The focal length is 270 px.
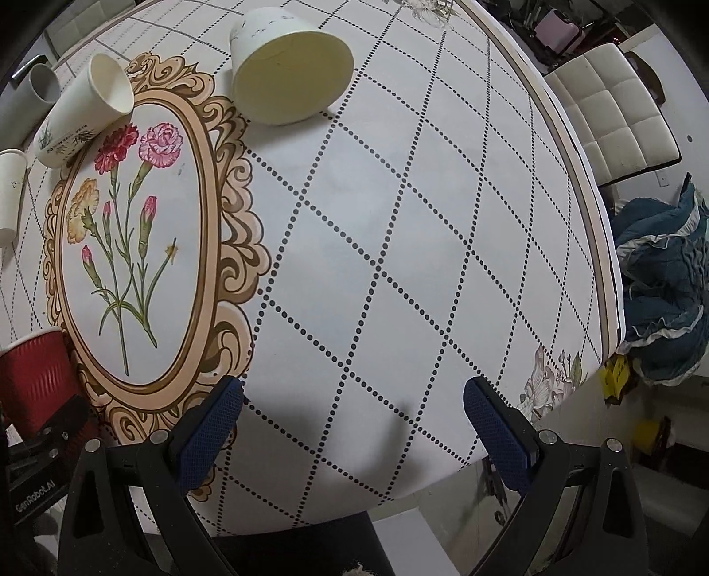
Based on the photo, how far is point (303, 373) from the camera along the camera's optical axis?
6.18 inches

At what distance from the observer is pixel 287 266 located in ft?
0.510

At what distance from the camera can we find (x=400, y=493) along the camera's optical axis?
0.167 metres

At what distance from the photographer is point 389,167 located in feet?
0.545

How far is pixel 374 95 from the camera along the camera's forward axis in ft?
0.540

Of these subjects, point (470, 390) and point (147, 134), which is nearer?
point (470, 390)

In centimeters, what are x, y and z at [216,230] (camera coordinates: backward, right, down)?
(-14.8, -8.3, -4.3)

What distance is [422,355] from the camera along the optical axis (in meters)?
0.169

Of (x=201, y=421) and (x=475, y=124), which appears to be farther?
(x=475, y=124)

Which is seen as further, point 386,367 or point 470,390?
point 386,367

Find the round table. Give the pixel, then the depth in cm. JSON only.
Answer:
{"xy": [399, 221], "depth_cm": 16.7}

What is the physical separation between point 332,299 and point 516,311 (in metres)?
0.140

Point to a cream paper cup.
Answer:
[288,66]

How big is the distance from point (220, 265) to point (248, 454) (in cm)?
12.3

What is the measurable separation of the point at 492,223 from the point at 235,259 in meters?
0.180

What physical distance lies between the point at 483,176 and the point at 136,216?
25.6 centimetres

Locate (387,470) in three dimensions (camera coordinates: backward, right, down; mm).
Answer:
(-165, 25, 120)

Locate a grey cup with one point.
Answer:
(35, 89)

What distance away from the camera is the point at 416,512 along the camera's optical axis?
84.3 cm

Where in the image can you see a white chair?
(611, 119)

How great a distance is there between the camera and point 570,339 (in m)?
0.196
